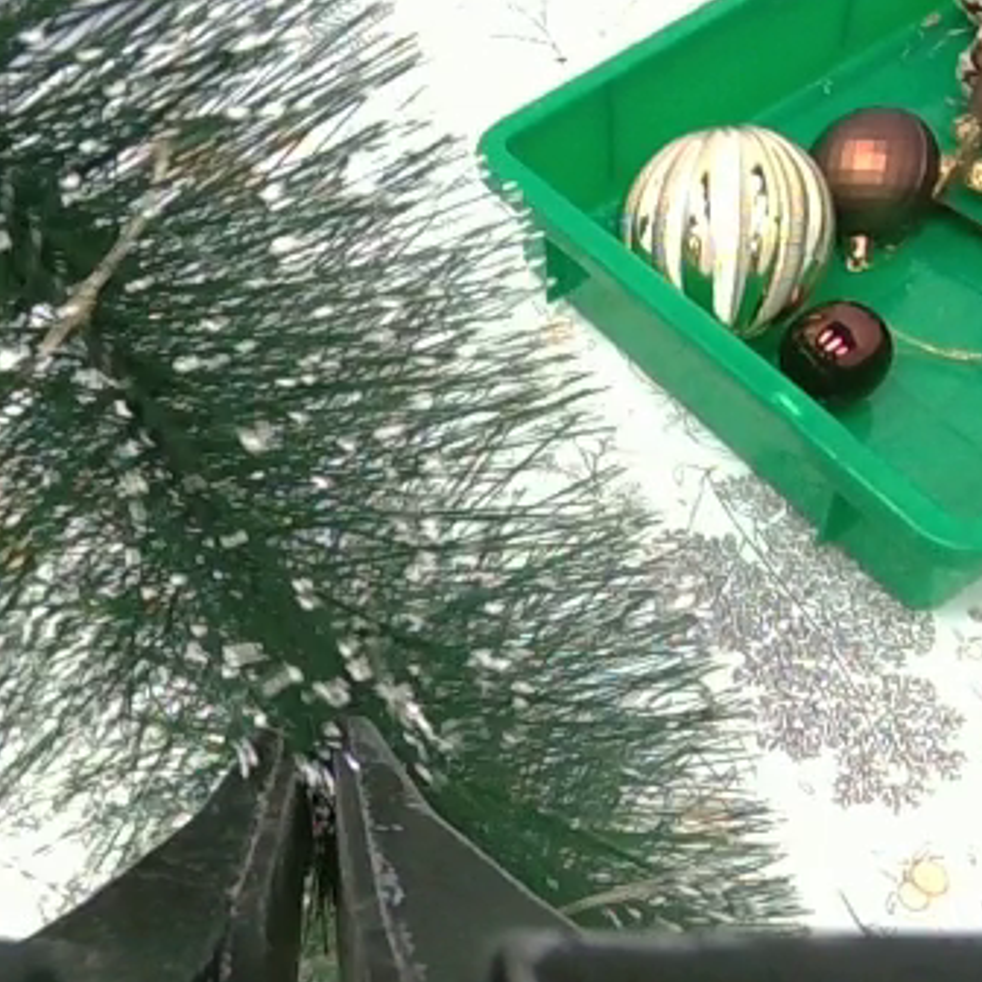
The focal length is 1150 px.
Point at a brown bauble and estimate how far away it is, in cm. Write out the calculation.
Pixel: (881, 156)
Endpoints: (860, 109), (905, 233)
Apparent size = sqrt((905 - 860)**2 + (233 - 109)**2) = 132 px
Physical size ~ 4.9 cm
Distance from the camera = focal length * physical size / apparent size = 1150 * 4.9 / 132 = 42.7 cm
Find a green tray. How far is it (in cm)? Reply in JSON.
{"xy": [965, 463], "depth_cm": 38.9}
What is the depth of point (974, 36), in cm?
49.1
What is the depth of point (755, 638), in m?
0.38
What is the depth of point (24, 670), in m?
0.13
